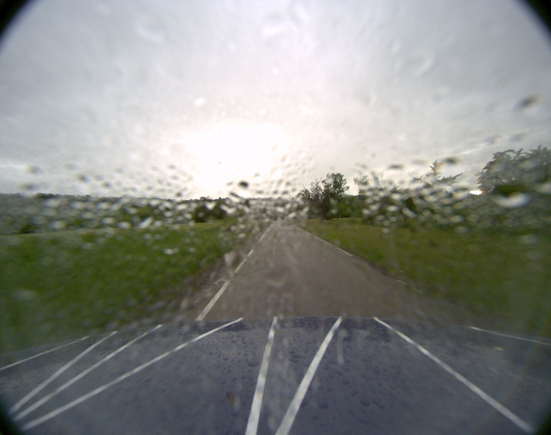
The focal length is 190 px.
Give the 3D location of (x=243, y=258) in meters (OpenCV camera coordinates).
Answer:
(-1.43, 1.69, 8.41)

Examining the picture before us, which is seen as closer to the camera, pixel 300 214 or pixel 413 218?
pixel 413 218

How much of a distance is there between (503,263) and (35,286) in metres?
13.1

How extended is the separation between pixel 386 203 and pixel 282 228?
610 inches

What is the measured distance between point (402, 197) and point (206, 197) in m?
63.4

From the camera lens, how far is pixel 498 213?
19.1m

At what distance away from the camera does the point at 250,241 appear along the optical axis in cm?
1446

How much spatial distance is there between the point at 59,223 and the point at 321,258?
93.8 meters

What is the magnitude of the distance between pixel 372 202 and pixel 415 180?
6799mm

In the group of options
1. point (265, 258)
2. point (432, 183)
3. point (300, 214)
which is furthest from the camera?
point (300, 214)

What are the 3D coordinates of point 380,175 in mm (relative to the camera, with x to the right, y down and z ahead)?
(15424, -6467, 28625)

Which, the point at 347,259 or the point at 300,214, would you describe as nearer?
the point at 347,259

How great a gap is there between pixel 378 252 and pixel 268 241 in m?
8.04

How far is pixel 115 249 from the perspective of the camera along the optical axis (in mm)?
7632

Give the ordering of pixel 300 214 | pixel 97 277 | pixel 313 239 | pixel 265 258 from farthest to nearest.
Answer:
pixel 300 214, pixel 313 239, pixel 265 258, pixel 97 277

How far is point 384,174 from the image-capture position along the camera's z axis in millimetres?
28707

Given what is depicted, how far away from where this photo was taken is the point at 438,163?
26.6 metres

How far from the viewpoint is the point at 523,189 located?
59.9 ft

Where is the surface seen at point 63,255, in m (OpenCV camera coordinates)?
(-8.17, 1.39, 7.40)

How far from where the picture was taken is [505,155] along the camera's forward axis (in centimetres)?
2112

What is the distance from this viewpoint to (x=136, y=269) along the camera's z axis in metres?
5.21

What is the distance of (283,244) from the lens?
44.9ft

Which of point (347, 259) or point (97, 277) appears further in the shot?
point (347, 259)
